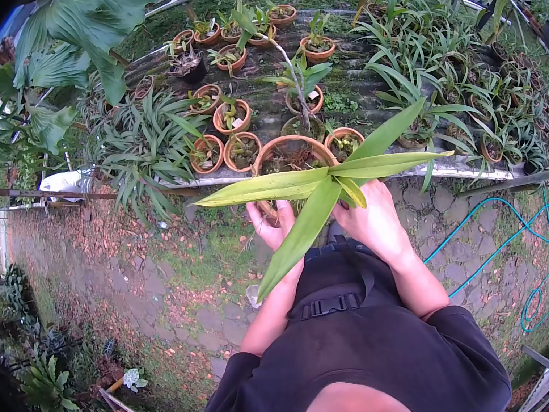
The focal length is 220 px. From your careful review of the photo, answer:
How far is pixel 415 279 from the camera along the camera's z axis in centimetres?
26.7

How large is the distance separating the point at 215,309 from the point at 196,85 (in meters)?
1.42

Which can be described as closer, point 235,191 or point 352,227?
point 235,191

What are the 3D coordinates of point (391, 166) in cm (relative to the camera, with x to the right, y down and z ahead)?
(11.3, -3.9, 19.3)

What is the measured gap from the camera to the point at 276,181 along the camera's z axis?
184 millimetres

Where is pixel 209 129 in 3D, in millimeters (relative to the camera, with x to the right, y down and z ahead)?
(-292, -338, 923)

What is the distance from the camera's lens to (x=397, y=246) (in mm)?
257

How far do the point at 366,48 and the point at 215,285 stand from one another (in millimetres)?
1689

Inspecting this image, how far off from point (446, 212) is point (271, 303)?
4.562 ft

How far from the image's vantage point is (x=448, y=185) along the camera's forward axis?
1167 millimetres

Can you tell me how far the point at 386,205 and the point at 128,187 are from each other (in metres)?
0.84

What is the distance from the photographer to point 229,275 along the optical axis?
1.46m

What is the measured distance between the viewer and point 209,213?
1.51 metres

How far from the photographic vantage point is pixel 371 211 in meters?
0.26

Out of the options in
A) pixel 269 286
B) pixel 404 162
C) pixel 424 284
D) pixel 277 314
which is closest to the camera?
pixel 269 286

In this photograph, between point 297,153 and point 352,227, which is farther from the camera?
point 297,153

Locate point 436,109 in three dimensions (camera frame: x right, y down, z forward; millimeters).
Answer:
(507, -312, 521)

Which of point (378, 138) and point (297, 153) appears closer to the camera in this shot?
point (378, 138)

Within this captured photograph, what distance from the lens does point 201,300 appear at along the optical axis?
57.27 inches

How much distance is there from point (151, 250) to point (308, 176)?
5.617ft

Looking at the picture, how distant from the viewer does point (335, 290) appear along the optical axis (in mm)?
351

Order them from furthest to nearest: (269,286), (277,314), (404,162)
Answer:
(277,314), (404,162), (269,286)

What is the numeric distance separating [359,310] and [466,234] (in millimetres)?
1429
